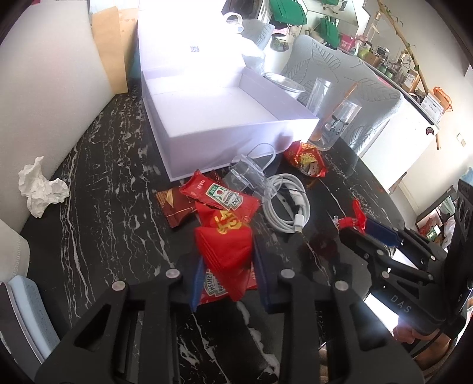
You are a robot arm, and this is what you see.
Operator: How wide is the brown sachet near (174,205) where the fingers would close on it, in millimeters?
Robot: Around 29 millimeters.
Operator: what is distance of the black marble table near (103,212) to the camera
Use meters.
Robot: Around 0.152 meters.
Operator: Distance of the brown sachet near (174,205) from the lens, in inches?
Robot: Around 6.6 inches.
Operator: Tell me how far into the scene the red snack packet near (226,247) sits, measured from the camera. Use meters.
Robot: Around 0.096 meters.
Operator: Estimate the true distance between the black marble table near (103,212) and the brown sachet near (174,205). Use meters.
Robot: Around 0.078 meters.
